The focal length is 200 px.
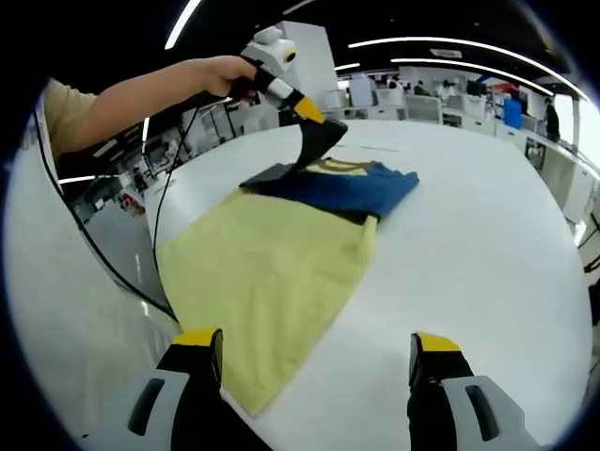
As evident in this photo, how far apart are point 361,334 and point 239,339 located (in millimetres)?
103

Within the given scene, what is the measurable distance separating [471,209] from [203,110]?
6218 mm

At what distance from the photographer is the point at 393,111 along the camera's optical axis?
1862mm

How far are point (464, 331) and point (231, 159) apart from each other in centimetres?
94.4

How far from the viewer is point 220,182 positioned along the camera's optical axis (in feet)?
1.872

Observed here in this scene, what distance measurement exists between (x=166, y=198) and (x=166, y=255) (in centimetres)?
51.4

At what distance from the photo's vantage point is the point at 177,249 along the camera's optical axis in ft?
1.013

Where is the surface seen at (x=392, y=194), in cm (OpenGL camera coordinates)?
(12.7, 4.5, -25.3)

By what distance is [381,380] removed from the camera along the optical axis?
3.70 inches

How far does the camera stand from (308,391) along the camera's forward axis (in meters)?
0.101

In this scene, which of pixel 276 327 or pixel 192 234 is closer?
pixel 276 327

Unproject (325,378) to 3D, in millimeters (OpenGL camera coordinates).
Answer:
(17, -105, -107)

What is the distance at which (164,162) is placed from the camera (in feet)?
14.765

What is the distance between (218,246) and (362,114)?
2643 mm

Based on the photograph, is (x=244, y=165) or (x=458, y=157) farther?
(x=244, y=165)

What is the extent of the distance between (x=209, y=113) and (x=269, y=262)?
19.998ft

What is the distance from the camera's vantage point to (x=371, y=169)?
35.5 centimetres

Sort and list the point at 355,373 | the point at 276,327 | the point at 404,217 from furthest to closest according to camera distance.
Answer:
the point at 404,217 → the point at 276,327 → the point at 355,373

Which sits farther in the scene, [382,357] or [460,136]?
[460,136]

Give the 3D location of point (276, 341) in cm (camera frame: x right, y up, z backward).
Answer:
(-2.0, -9.2, -13.9)

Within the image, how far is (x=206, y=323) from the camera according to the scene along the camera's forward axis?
0.168 m

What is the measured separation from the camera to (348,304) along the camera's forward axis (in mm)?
153

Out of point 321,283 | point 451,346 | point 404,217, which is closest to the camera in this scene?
point 451,346
